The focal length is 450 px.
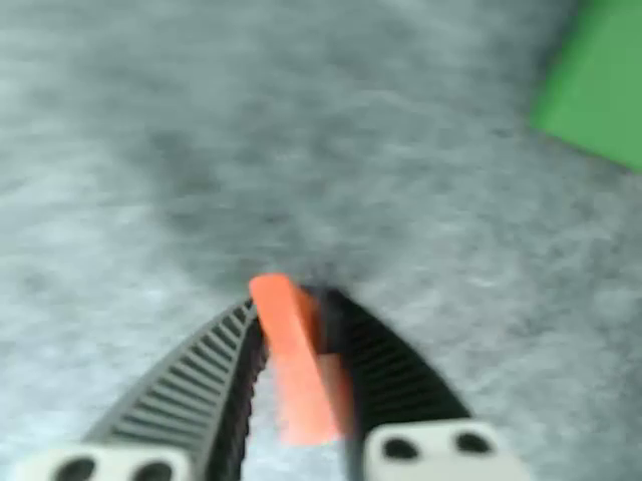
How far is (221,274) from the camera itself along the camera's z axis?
0.120m

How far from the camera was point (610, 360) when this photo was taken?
0.145 m

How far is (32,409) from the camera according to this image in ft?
0.458

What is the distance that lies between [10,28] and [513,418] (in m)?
0.176

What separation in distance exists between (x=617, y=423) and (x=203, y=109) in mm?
170

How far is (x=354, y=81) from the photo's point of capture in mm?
99

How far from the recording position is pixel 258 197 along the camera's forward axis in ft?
0.363

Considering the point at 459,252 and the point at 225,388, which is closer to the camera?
the point at 225,388

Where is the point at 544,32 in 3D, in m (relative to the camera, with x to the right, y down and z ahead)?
(0.048, -0.045, 0.098)

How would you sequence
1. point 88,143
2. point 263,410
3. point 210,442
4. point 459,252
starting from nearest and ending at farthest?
point 210,442 → point 88,143 → point 459,252 → point 263,410

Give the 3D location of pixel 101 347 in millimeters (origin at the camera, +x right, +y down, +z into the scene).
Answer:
(-62, 30, 130)

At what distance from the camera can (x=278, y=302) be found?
11.4 cm

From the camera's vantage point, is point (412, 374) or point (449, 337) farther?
point (449, 337)

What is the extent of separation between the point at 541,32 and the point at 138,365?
13.5 centimetres

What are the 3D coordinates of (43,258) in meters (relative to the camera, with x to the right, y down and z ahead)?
(-0.069, 0.004, 0.113)

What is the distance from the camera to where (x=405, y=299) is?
12.8 cm

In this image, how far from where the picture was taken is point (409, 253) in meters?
0.122

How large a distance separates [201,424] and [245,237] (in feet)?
0.159

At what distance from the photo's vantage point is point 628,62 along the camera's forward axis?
0.095 metres

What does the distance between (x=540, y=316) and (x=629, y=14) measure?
0.082m

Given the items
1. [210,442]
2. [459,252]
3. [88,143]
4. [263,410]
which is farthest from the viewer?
[263,410]

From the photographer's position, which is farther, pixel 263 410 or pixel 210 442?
pixel 263 410

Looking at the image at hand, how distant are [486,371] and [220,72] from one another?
11.7 cm
